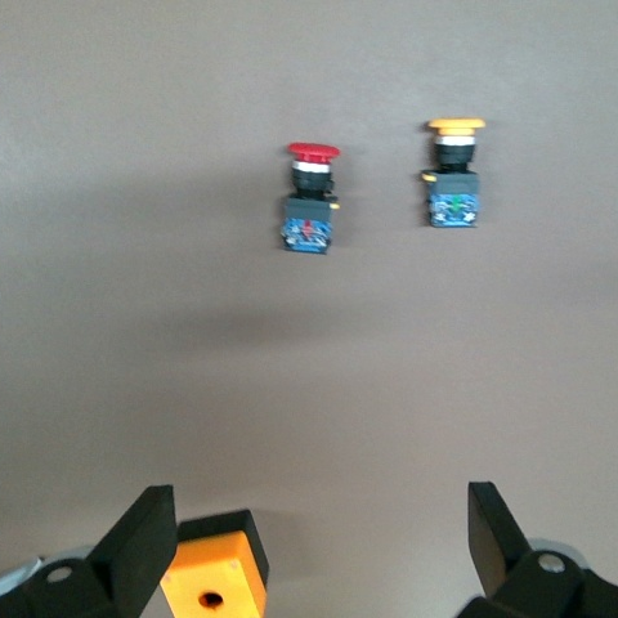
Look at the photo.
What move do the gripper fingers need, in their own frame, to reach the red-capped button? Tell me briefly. 1.8cm to the left, 14.6cm up and 19.9cm forward to reach the red-capped button.
